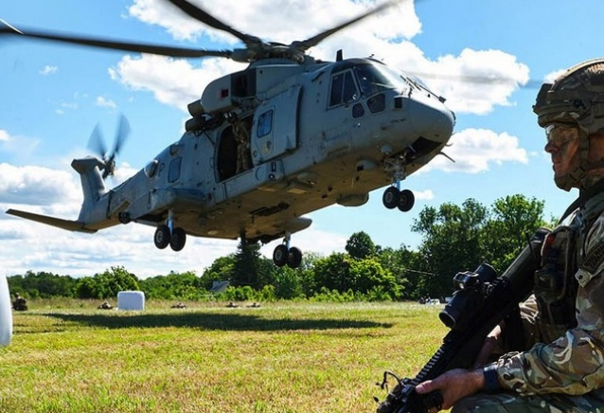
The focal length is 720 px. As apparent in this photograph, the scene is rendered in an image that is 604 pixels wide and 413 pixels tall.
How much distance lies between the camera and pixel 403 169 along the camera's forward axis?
1509 centimetres

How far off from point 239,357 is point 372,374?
8.66ft

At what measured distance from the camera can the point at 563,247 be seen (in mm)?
2455

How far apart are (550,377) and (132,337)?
11.6 m

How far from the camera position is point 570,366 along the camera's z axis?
6.86 feet

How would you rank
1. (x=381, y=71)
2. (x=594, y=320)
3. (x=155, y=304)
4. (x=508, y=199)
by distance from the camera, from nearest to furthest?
(x=594, y=320), (x=381, y=71), (x=155, y=304), (x=508, y=199)

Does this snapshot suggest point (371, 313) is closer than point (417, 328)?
No

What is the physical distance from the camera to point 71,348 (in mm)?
11374

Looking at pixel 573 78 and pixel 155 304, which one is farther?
pixel 155 304

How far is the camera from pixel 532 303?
9.15ft

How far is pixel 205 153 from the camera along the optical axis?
724 inches

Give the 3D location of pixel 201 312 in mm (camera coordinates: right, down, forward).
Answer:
(-3231, 3447, 23684)

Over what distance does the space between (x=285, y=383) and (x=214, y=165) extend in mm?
11526

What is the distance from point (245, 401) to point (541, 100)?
4.35m

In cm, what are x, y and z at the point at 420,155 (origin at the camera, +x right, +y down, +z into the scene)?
(247, -105, 1486)

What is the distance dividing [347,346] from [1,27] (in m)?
8.37

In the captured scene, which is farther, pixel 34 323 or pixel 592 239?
pixel 34 323

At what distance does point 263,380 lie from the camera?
23.9 ft

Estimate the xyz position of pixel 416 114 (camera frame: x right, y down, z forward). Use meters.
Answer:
(2.26, -1.82, 14.22)

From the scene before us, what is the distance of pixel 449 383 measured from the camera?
2261 millimetres

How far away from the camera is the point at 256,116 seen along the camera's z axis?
663 inches

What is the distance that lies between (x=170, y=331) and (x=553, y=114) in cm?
1268

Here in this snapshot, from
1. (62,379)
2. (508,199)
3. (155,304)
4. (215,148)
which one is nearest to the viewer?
(62,379)
